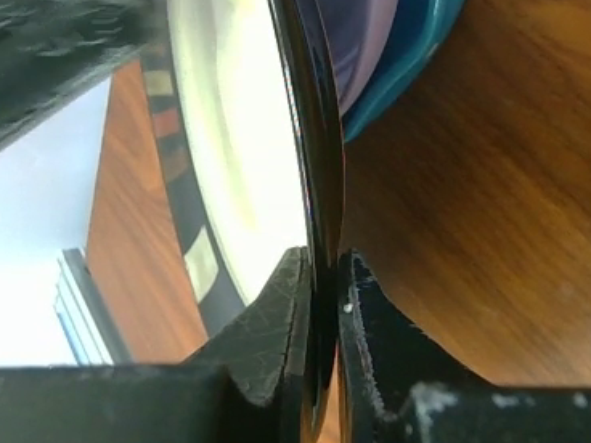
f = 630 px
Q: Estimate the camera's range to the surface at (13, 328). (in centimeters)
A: About 61.9 cm.
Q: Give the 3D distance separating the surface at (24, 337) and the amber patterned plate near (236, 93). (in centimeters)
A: About 51.0 cm.
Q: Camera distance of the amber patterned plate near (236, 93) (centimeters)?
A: About 21.5 cm.
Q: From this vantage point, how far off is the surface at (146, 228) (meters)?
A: About 0.436 m.
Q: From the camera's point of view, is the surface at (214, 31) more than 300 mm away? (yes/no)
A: No.
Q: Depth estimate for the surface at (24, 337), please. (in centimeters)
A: About 63.5 cm.
